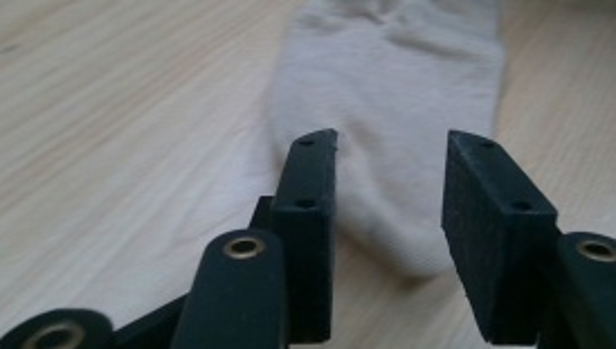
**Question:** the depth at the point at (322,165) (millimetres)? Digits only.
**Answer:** 88

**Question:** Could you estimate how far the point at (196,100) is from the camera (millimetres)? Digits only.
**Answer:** 179

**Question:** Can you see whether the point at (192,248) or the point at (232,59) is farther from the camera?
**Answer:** point at (232,59)

